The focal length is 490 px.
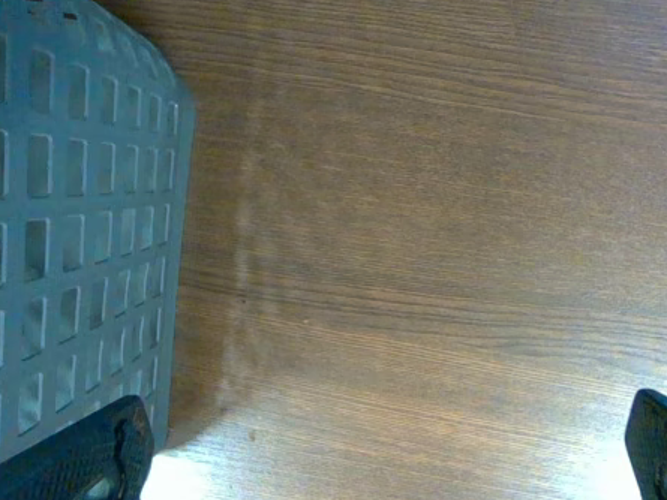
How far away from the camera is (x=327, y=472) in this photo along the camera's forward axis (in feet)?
1.30

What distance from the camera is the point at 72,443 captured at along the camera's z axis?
79mm

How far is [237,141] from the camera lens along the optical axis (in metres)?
0.38

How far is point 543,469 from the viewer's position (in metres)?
0.35

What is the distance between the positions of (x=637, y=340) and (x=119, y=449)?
34.5cm

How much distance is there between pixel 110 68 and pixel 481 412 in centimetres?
32.7

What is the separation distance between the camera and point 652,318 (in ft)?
1.04

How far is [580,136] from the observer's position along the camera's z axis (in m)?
0.32

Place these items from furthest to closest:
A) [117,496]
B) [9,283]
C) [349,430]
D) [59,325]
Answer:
[349,430] → [59,325] → [9,283] → [117,496]

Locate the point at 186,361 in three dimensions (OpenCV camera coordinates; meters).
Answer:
(-0.118, 0.091, 0.415)

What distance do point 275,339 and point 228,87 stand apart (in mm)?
196

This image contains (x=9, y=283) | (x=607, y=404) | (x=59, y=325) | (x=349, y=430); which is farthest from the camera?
(x=349, y=430)

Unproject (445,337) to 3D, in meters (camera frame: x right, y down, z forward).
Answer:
(0.085, 0.066, 0.358)

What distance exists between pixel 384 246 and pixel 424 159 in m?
0.07

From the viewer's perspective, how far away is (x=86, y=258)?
0.27m

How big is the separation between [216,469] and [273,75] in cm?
32.2

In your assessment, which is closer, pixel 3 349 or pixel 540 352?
pixel 3 349

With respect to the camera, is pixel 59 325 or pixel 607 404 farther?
pixel 607 404

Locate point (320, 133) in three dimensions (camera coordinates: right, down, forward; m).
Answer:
(-0.009, -0.086, 0.364)

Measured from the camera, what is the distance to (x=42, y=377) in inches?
9.73

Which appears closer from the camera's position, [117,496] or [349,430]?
[117,496]

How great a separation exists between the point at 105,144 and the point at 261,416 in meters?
0.24

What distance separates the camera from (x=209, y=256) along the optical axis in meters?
0.40
